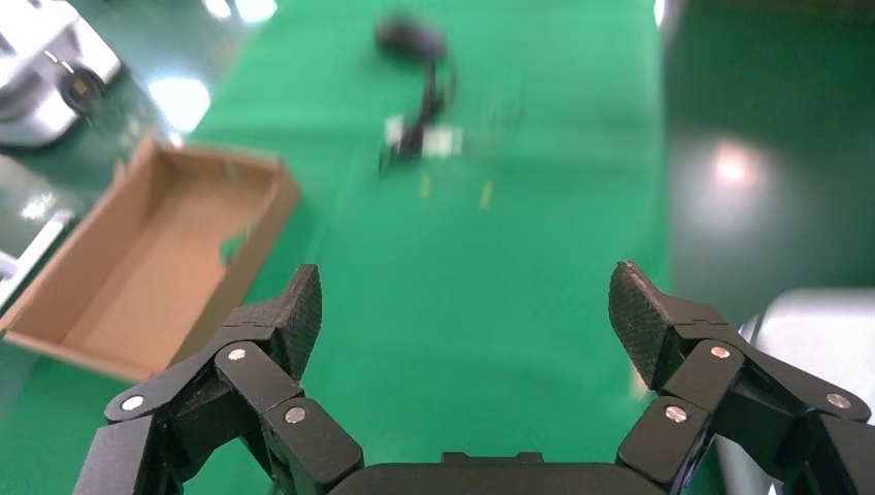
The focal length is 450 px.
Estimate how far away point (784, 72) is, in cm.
52.2
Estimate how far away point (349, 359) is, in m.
0.402
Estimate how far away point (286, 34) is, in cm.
64.4
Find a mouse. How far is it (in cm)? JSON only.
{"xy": [411, 39], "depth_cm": 58.8}
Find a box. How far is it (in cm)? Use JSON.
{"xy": [135, 268], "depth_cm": 47.9}
